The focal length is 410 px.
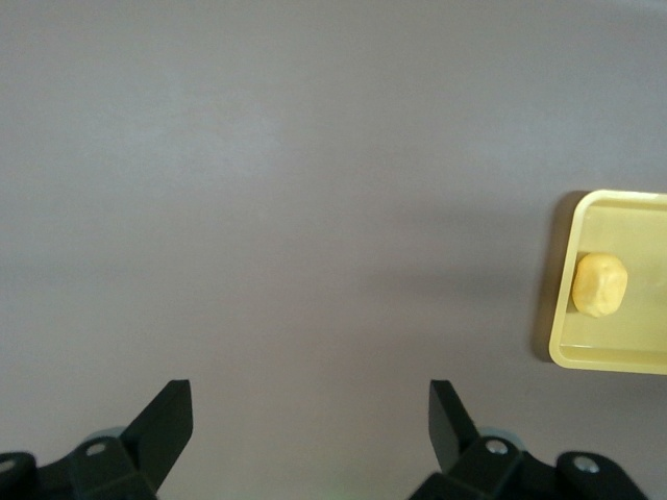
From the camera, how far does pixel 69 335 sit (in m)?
0.617

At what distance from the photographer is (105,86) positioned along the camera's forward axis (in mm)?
550

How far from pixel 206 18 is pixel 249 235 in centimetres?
29.7

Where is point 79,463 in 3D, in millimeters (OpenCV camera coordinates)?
(-64, 52, 99)

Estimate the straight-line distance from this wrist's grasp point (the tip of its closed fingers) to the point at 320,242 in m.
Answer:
0.429

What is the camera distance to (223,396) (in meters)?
0.630

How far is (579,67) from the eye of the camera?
21.23 inches

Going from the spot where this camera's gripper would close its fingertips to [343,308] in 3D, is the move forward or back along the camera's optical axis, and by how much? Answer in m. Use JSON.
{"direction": "forward", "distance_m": 0.438}

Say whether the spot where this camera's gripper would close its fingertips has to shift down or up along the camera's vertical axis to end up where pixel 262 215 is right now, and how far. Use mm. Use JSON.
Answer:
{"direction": "up", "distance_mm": 119}

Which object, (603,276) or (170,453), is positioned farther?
(603,276)

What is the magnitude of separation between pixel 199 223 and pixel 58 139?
0.227m

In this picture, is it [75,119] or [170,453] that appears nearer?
[170,453]

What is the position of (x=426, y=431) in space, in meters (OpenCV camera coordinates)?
(0.142, 0.281, 0.636)

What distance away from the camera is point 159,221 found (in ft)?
1.913

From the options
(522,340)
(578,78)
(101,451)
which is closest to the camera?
(101,451)

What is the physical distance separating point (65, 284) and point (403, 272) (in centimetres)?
50.7

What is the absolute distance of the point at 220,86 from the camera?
54.9 centimetres

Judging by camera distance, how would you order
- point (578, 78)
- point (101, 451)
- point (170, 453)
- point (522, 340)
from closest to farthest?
point (101, 451) → point (170, 453) → point (578, 78) → point (522, 340)

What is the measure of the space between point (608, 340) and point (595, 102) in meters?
0.348

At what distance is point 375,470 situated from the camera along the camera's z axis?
649 mm

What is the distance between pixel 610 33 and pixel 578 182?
19.6 cm

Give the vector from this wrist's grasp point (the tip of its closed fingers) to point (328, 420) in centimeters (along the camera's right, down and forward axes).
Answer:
(-0.2, 19.9, 47.0)

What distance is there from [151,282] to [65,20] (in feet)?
1.217

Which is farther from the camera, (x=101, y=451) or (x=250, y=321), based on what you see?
(x=250, y=321)

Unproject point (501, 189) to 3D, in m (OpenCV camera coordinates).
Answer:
(0.234, -0.093, 0.570)

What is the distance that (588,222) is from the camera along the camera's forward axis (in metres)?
0.579

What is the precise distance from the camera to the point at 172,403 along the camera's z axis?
133 mm
